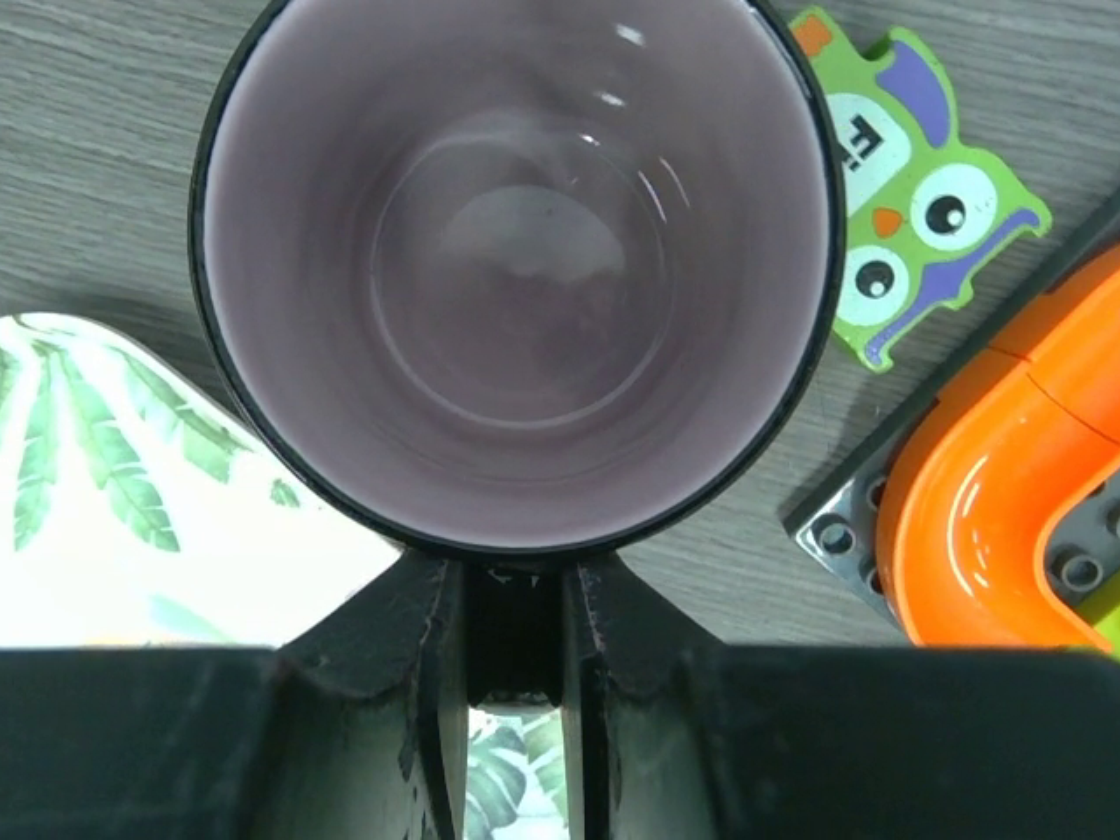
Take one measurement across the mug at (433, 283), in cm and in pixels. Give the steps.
Real size ≈ 9.0 cm
Edge pixels: (195, 283), (837, 283)
Size in pixels = 837 - 195 = 642 px
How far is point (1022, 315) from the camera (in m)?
0.168
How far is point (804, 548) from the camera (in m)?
0.200
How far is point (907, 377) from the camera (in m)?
0.186
